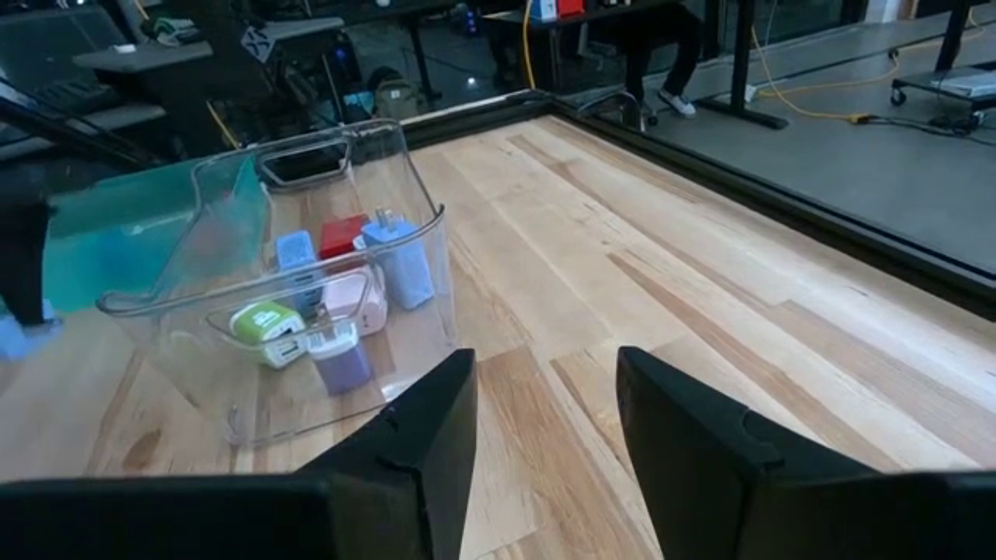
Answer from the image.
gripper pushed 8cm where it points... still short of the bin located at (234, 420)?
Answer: yes
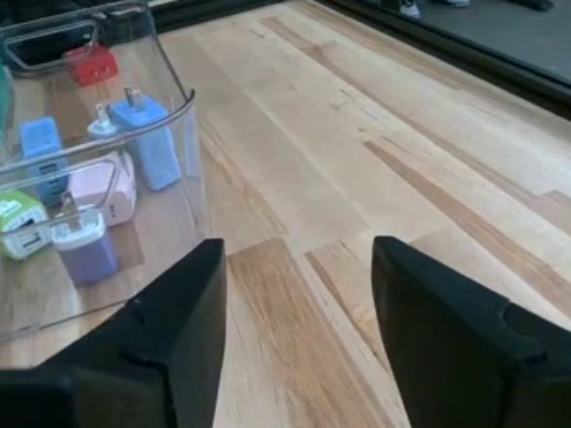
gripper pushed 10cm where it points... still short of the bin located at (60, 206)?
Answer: yes
